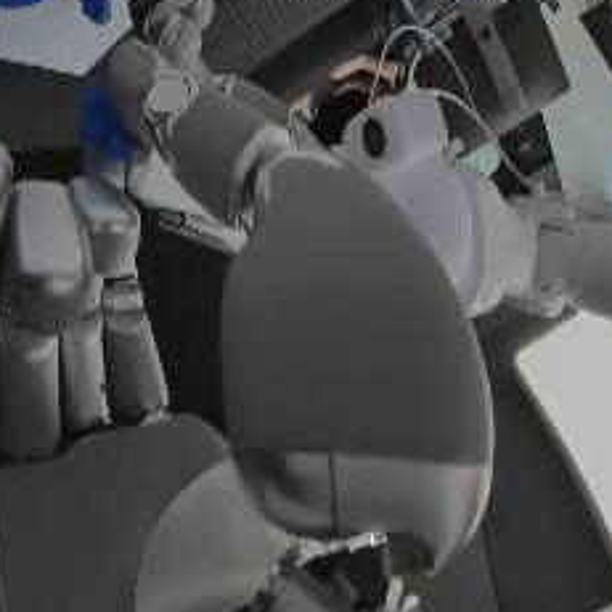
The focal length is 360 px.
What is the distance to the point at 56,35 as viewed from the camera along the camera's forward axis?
7.42 inches

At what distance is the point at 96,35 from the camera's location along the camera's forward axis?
0.741ft

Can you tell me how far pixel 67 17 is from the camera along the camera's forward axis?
0.589 ft

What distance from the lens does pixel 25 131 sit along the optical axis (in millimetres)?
277

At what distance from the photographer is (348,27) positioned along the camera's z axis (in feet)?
3.874

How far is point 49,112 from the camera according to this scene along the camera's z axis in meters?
0.282
